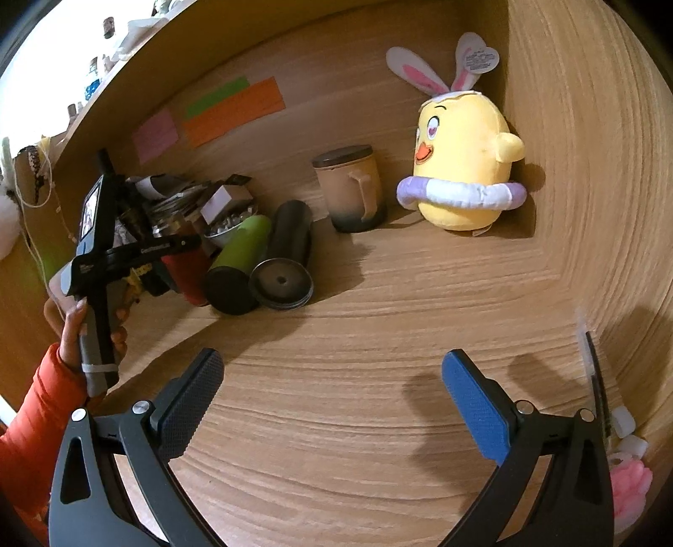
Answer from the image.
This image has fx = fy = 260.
How far does the camera sit from pixel [155, 242]?
1) 21.0 centimetres
2) 13.2 centimetres
3) 33.5 centimetres
4) 8.3 centimetres

1

Which is farther from the spot the photo was taken from, pixel [505, 181] or pixel [391, 245]?
1) pixel [391, 245]
2) pixel [505, 181]

1

Which is more close to camera, pixel [282, 430] or pixel [259, 91]?
1) pixel [282, 430]
2) pixel [259, 91]

1

What's the depth of pixel [145, 346] in this frame?
1) 28.5 centimetres
2) 46.2 centimetres

1

how far away is pixel [201, 389] from the camera in this shot
1) 8.6 centimetres
2) 6.1 centimetres

1

